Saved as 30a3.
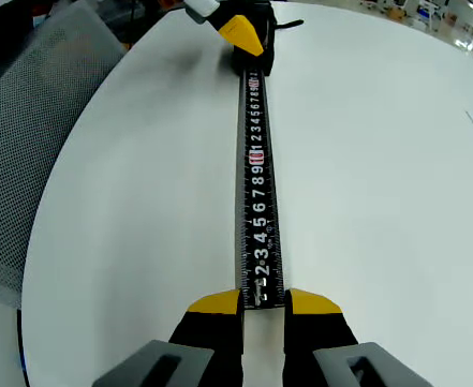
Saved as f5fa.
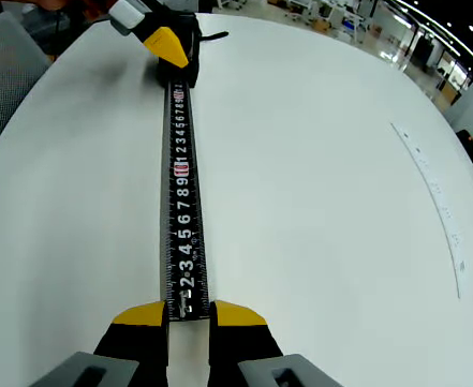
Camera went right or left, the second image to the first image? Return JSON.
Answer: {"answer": "left"}
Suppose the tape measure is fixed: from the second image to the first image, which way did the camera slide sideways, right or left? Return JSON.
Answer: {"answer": "left"}
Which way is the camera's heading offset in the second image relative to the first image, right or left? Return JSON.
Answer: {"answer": "right"}
